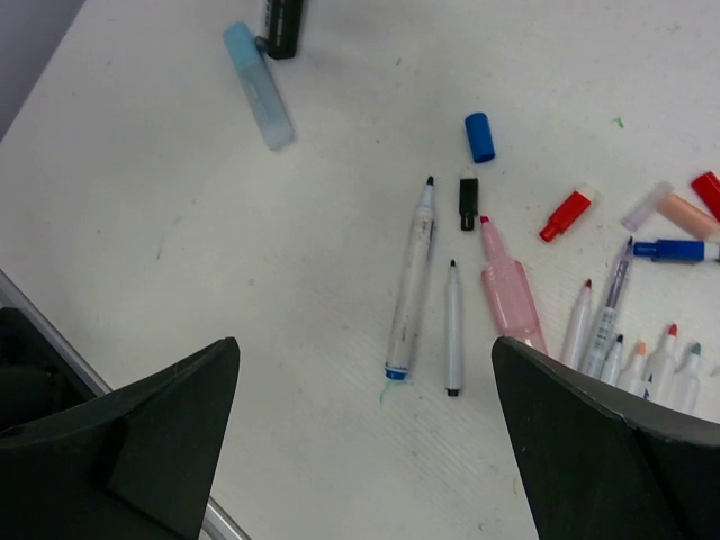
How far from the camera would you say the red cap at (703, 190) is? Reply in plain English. In camera coordinates, the red cap at (703, 190) has a depth of 10.0 in.
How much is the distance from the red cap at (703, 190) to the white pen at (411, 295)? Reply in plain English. The actual distance between the red cap at (703, 190) and the white pen at (411, 295) is close to 7.2 in.
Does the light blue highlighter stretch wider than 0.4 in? Yes
